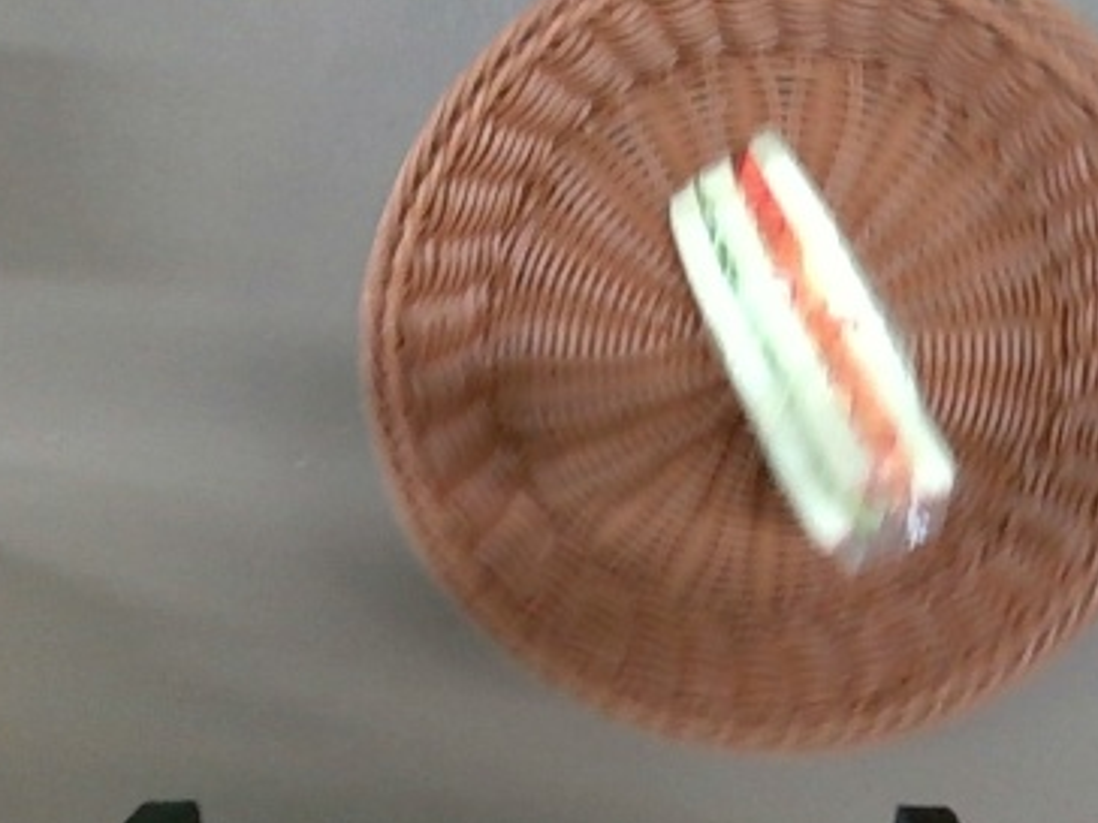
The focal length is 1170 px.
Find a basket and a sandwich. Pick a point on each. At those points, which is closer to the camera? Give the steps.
Basket: at (547, 523), depth: about 46.7 cm
Sandwich: at (815, 345), depth: about 36.5 cm
Comparison: 36.5 < 46.7
Closer: sandwich
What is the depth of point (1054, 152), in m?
0.405
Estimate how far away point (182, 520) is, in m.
0.485
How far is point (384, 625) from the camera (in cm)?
49.4
